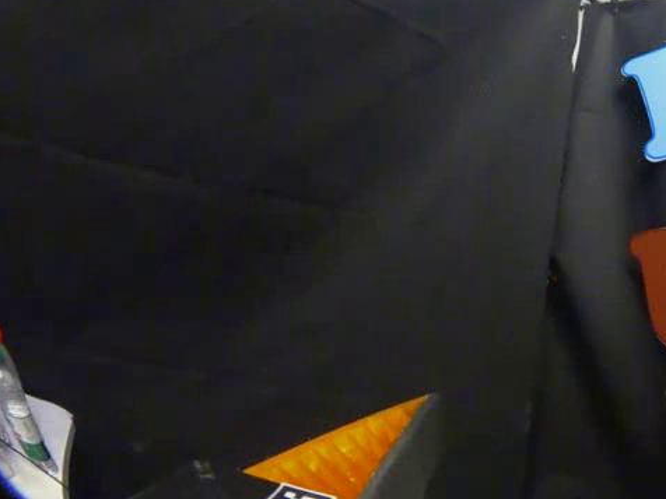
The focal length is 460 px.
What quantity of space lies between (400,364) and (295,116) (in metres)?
0.482

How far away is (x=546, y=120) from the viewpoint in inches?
33.66

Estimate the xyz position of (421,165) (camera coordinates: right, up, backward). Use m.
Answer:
(0.147, 0.160, -0.732)

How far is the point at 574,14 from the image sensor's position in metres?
0.870

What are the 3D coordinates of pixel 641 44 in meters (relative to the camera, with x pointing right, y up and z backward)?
(0.711, 0.592, -0.795)

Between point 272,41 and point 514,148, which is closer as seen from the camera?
point 272,41

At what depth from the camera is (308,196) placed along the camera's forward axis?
0.670 meters

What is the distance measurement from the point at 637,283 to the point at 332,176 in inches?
26.04

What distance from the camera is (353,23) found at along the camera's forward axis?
646 mm

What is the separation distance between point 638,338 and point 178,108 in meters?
0.962

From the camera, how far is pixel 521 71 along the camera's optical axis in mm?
805

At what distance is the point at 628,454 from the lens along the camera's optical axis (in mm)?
748

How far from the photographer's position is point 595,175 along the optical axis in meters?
0.832

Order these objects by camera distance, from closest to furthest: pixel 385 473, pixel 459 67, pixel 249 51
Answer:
pixel 385 473
pixel 249 51
pixel 459 67

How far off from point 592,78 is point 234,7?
84.7cm

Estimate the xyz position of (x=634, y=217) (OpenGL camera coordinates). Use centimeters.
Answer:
(62.3, 7.0, -77.5)

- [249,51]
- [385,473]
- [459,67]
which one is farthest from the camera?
[459,67]

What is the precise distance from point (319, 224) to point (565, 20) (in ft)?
2.728

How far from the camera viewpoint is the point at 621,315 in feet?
2.532

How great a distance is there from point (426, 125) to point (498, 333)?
480mm

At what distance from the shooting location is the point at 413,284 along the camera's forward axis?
75.0 centimetres

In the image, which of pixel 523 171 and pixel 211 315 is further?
pixel 523 171

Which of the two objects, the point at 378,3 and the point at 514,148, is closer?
the point at 378,3
